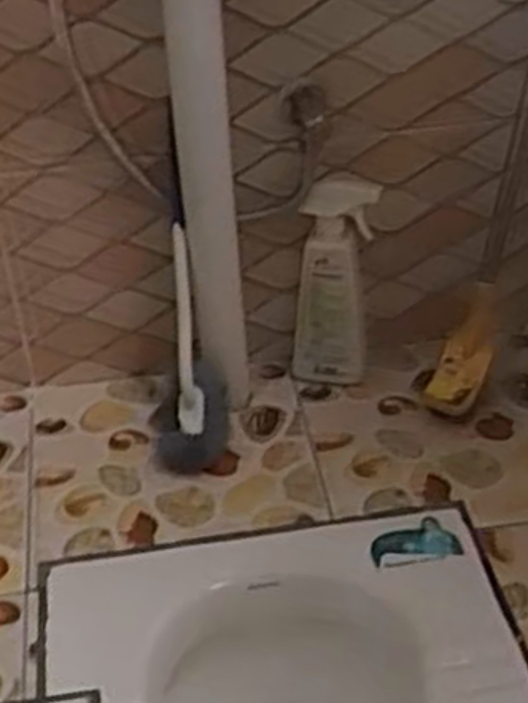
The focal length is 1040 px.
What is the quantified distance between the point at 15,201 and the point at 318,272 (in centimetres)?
32.5

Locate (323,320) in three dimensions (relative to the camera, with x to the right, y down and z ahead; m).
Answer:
(0.065, -0.034, 1.145)

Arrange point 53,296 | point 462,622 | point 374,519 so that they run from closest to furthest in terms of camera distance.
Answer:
point 462,622, point 374,519, point 53,296

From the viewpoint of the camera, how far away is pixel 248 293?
1164mm

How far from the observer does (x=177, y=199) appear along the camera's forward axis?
42.69 inches

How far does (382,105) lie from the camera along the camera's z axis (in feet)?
3.463

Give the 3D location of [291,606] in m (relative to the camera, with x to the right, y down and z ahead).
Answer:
(0.026, 0.243, 0.989)

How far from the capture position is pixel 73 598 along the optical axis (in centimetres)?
99.8

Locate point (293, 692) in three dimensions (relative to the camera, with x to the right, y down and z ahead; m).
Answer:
(0.028, 0.327, 0.998)

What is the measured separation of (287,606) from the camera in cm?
99.0

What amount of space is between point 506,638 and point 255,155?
0.525 metres

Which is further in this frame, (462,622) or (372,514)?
(372,514)

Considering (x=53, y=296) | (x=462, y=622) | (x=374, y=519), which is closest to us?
(x=462, y=622)

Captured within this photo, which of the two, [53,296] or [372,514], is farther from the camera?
[53,296]

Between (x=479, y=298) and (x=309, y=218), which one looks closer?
(x=309, y=218)

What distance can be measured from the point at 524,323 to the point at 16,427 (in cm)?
60.0

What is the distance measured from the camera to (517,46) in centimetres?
103.5

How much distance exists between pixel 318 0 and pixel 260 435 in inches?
17.77

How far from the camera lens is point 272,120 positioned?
104.5 cm

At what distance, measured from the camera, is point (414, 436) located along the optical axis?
43.95 inches

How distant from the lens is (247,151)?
1063 mm

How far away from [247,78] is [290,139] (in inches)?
3.03

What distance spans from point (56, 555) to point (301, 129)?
48.5 centimetres
